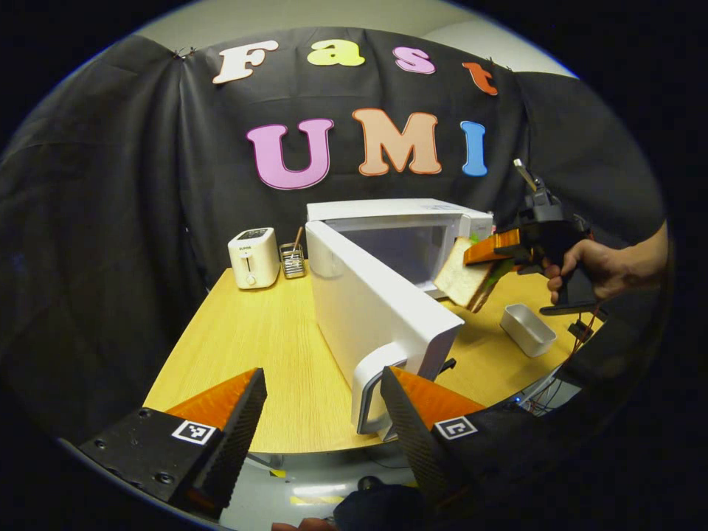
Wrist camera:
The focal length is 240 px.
Give the depth of the microwave at (408, 236) relative to the camera. Report lengths in centimetres.
=> I'd estimate 59.3 centimeters.
From where this photo was taken, how far away is the surface at (248, 335)? Report lengths in centimetres.
=> About 42.9 centimeters.
Less than 130 centimeters between the lens and the surface at (424, 167)? Reply YES or NO.
=> YES
Report the depth value at the surface at (321, 147). Report lengths in centimetres.
=> The camera is 71.3 centimeters from the surface at (321, 147).
